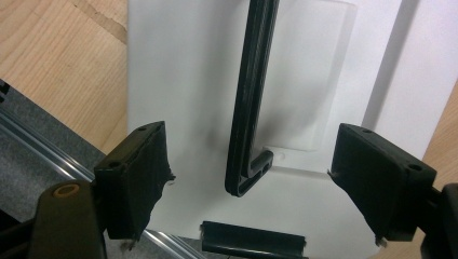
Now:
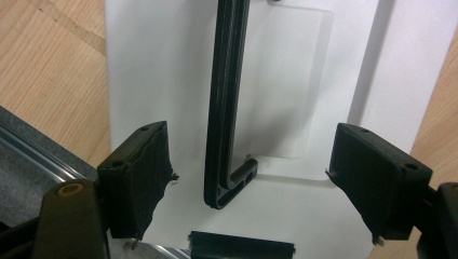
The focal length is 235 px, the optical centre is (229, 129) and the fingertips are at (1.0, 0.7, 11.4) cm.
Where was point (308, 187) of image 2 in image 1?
[321, 180]
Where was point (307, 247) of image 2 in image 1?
[317, 241]
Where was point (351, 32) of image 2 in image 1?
[374, 26]
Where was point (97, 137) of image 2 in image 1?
[112, 125]
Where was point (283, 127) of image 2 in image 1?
[301, 120]
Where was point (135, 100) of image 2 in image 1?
[154, 89]
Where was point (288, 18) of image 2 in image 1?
[314, 9]
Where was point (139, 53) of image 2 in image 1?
[161, 42]
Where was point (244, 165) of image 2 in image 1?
[260, 156]
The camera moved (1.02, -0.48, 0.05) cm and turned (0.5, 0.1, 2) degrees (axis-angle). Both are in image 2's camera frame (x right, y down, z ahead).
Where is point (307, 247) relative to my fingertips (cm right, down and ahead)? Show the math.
Same point in image 1: (317, 241)
Lens distortion: small
Without the rotation = (317, 241) rotated by (-0.5, -0.1, -2) degrees = (321, 240)
Disparity in x = 321 - 307 = 14 px
Pixels from centre = 321 - 229 = 92 px
Depth = (focal length · move right - pixels from centre · move ahead) / disparity = (235 · 1.02 - 92 · 0.05) / 14 = (239.7 - 4.6) / 14 = 235.1 / 14 = 16.8 cm
Right of the camera = (x - centre x) · depth / focal length = (307 - 229) · 16.8 / 235 = 5.6 cm
Down from the camera = (y - centre y) · depth / focal length = (247 - 129) · 16.8 / 235 = 8.4 cm
From the fingertips = (right, down, depth) - fingertips = (5.6, 8.4, 16.8) - (1.0, 0.7, 11.4) = (4.6, 7.7, 5.4) cm
Between the fingers? no
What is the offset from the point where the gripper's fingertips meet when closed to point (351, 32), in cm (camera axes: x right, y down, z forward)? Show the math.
Same point in image 1: (374, 26)
Lens distortion: small
Without the rotation = (374, 26) rotated by (-0.5, -0.1, -2) degrees = (369, 24)
Disparity in x = 369 - 351 = 18 px
Pixels from centre = 369 - 229 = 140 px
Depth = (focal length · move right - pixels from centre · move ahead) / disparity = (235 · 1.02 - 140 · 0.05) / 18 = (239.7 - 7) / 18 = 232.7 / 18 = 12.9 cm
Right of the camera = (x - centre x) · depth / focal length = (351 - 229) · 12.9 / 235 = 6.7 cm
Down from the camera = (y - centre y) · depth / focal length = (32 - 129) · 12.9 / 235 = -5.3 cm
From the fingertips = (right, down, depth) - fingertips = (6.7, -5.3, 12.9) - (1.0, 0.7, 11.4) = (5.7, -6.0, 1.5) cm
Between the fingers? no
